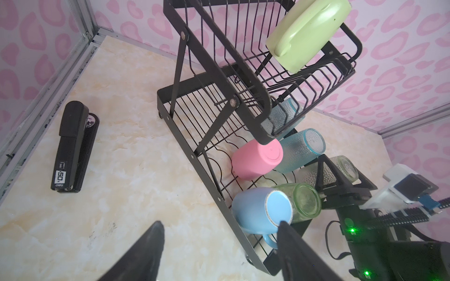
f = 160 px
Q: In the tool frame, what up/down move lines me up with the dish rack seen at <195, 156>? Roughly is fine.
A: 8 cm down.
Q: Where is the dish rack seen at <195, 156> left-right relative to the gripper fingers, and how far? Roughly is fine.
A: 4 cm left.
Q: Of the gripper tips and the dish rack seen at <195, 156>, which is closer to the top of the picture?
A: The dish rack seen at <195, 156>.
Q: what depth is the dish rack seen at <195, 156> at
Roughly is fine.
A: Roughly 31 cm.
